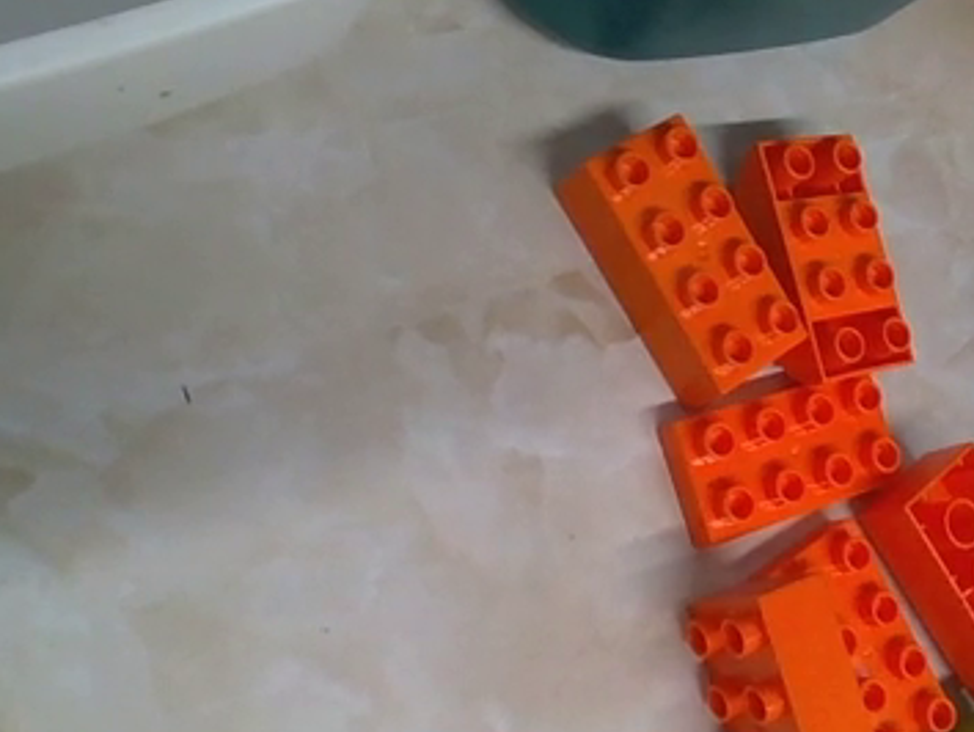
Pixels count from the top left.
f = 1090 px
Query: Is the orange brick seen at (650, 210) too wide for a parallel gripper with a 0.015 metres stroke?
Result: Yes
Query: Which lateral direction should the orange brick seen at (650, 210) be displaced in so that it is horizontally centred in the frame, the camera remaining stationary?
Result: Left
